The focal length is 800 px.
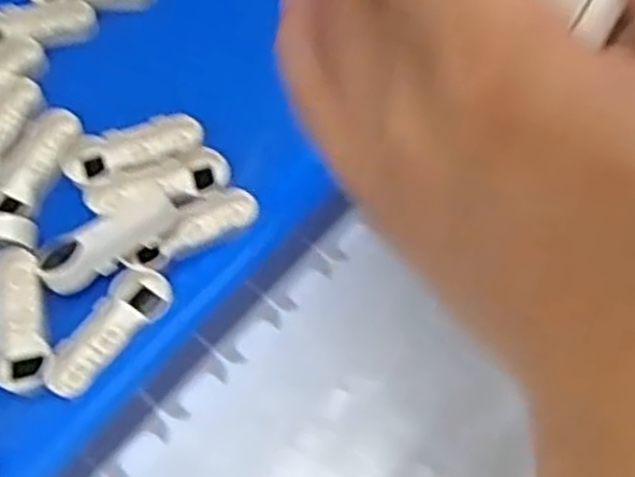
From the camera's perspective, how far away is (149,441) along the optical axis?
272 millimetres

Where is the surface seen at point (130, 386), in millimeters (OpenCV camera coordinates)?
(-63, 50, 277)

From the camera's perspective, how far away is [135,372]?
0.914 ft

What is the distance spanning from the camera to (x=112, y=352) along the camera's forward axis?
0.917ft

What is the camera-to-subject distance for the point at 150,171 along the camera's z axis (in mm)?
305

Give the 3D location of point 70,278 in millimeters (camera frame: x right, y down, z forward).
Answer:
(-84, 14, 285)

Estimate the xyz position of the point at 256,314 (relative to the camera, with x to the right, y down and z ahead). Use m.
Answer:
(-0.021, 0.027, 0.287)

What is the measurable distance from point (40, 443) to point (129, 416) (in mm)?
29

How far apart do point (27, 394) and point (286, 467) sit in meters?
0.089

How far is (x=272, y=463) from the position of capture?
10.50 inches

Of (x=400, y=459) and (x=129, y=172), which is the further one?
(x=129, y=172)

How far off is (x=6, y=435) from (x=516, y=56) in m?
0.215

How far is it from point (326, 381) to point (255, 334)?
30 millimetres

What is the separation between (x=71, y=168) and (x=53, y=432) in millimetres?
99

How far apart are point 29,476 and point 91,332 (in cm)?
5.0

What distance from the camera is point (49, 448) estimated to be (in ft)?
0.885

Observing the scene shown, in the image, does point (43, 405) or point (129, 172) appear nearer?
point (43, 405)

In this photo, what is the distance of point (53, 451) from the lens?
270mm

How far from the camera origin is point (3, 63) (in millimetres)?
329

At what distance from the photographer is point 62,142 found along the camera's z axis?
314 mm
